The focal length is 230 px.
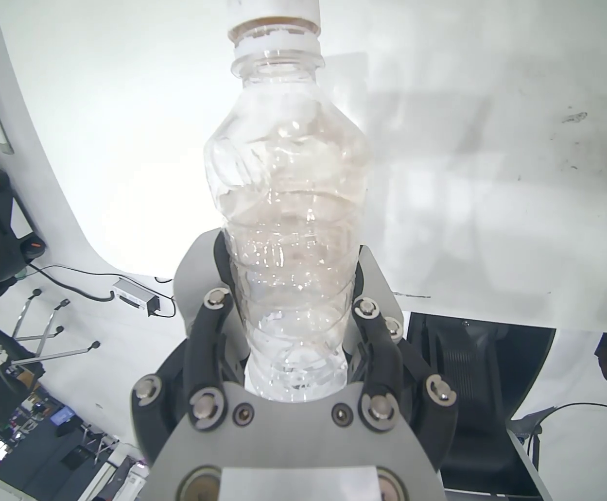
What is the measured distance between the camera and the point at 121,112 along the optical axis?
174 mm

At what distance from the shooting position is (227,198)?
0.083 m

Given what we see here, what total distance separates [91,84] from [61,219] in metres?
1.639

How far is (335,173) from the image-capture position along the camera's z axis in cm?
8.0

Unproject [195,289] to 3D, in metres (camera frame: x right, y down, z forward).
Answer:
(-0.044, 0.016, 0.092)

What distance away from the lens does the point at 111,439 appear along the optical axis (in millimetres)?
3267

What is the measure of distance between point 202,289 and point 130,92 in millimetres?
180

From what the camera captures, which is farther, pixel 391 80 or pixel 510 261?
pixel 510 261

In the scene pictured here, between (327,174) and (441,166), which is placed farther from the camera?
(441,166)

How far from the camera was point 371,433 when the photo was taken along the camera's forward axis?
0.175 ft

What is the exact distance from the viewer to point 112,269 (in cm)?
133.9

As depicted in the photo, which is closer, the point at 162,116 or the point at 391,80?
the point at 391,80

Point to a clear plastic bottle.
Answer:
[289,197]

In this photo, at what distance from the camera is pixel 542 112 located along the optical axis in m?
0.119

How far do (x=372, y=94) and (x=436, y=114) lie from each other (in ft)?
0.128

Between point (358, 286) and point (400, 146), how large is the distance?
9.7cm

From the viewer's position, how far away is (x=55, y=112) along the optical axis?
0.613 ft

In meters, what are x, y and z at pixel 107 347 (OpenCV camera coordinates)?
(-1.714, 0.849, 1.879)
